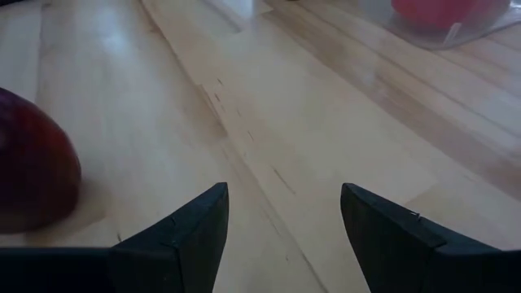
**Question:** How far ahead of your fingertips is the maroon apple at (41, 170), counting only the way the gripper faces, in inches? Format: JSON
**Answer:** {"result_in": 1.1}

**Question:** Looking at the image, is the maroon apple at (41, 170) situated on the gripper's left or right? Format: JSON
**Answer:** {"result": "left"}

